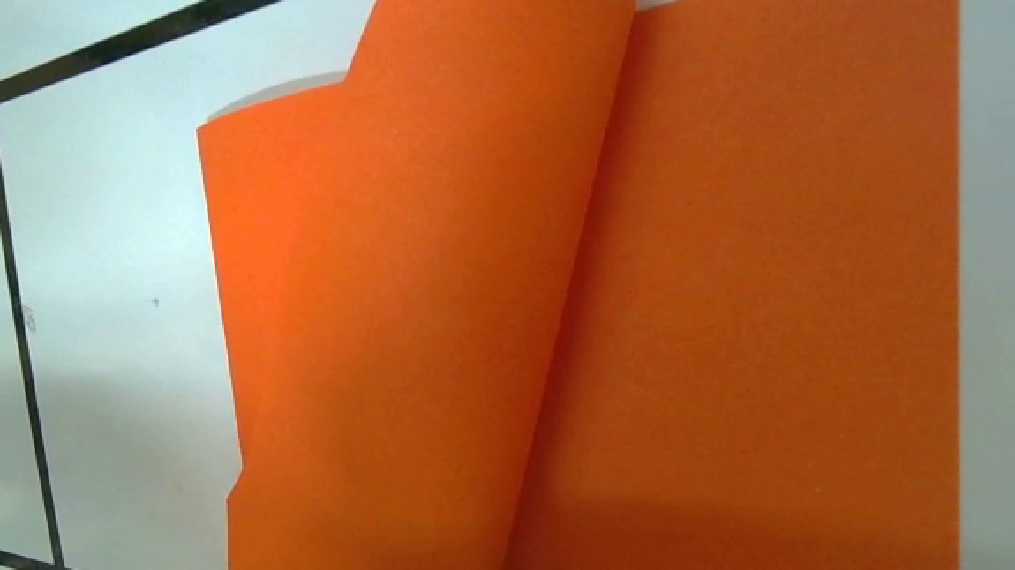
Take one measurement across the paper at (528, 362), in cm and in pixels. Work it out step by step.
True size ≈ 9.5 cm
Edge pixels: (230, 362), (955, 362)
Size in the image = 955 − 230 = 725 px
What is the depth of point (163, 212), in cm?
11.6
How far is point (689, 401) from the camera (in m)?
0.08
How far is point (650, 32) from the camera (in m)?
0.07
